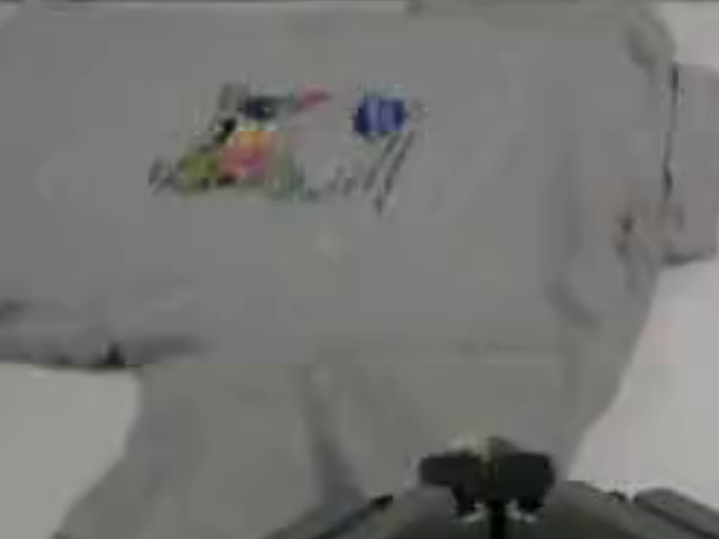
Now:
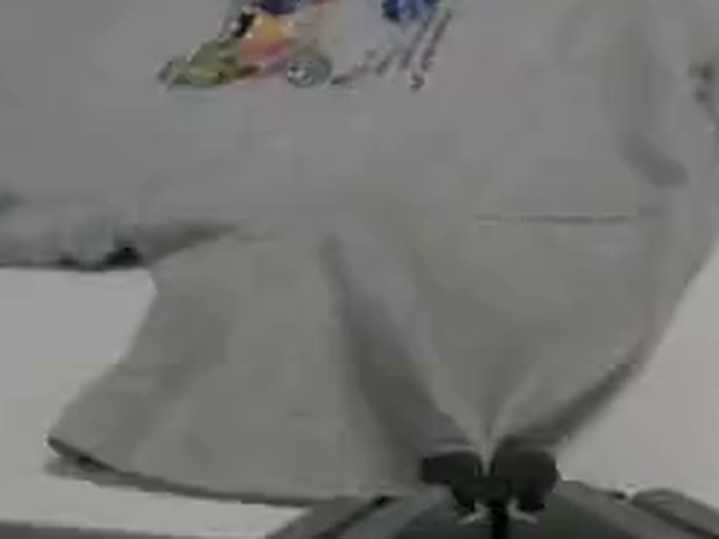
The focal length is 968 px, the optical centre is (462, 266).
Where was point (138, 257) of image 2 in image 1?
[125, 362]
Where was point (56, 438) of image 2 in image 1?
[60, 535]
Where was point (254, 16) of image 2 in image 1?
[236, 121]
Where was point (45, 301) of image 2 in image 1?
[39, 398]
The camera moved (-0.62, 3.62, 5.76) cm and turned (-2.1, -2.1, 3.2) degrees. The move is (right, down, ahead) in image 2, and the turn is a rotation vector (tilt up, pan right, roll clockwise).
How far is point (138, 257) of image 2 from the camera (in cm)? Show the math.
Same point in image 1: (125, 362)
Lens distortion: small
Without the rotation = (125, 362) rotated by (2.1, 2.1, -3.2) degrees = (170, 343)
Disparity in y = 343 - 257 = 86 px
Pixels from centre = 343 - 266 = 77 px
Depth = (focal length * move down - pixels from centre * move ahead) / disparity = (968 * 3.62 - 77 * 5.76) / 86 = (3504.16 - 443.52) / 86 = 3060.64 / 86 = 35.6 cm
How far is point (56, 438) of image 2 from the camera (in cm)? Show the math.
Same point in image 1: (60, 535)
Lens distortion: small
Without the rotation = (60, 535) rotated by (2.1, 2.1, -3.2) degrees = (119, 514)
Disparity in y = 514 - 438 = 76 px
Pixels from centre = 514 - 266 = 248 px
Depth = (focal length * move down - pixels from centre * move ahead) / disparity = (968 * 3.62 - 248 * 5.76) / 76 = (3504.16 - 1428.48) / 76 = 2075.68 / 76 = 27.3 cm
